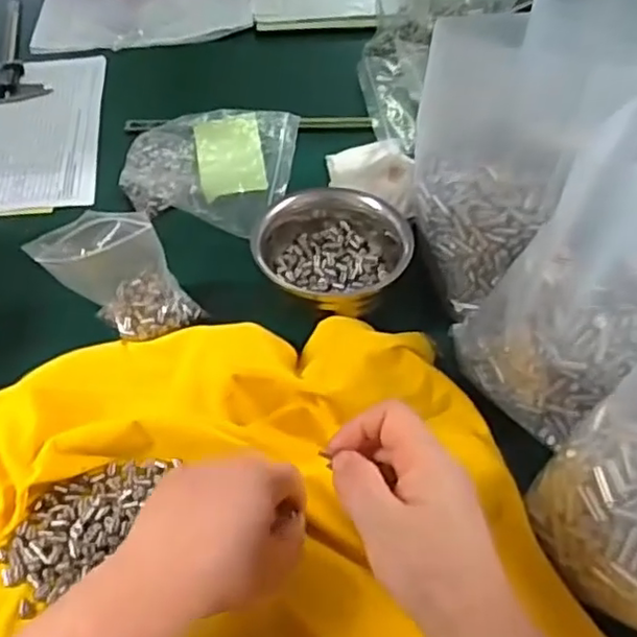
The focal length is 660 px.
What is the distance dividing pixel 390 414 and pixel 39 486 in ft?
0.831

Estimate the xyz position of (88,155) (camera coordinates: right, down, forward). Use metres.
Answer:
(-0.249, -0.177, 0.703)

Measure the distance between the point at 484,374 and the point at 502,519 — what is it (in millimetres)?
104

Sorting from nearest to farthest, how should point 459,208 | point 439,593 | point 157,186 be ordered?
point 439,593 < point 459,208 < point 157,186

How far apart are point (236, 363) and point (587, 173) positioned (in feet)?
0.938

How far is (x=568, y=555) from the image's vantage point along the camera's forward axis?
373mm

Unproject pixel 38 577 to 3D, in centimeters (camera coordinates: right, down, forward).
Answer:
(-17.0, 15.7, 40.6)

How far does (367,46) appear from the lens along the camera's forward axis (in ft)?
2.653

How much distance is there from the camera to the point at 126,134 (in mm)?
739

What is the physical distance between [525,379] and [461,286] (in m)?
0.124

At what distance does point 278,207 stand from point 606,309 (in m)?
0.262

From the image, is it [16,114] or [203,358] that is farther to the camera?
[16,114]

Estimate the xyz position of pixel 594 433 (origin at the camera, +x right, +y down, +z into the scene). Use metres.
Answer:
(0.150, 0.062, 0.369)

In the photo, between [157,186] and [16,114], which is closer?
[157,186]

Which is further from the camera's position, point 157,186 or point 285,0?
point 285,0

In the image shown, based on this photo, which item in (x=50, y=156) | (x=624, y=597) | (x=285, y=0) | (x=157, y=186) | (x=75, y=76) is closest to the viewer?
(x=624, y=597)

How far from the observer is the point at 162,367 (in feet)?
1.666

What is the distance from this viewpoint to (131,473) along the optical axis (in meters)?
0.450

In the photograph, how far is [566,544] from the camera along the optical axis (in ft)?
1.228

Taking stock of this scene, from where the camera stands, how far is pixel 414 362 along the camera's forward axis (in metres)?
0.460

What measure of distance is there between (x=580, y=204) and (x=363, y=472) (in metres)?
0.263

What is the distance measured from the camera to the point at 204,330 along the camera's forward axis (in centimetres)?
52.0

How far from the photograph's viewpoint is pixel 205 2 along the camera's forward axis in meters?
0.902
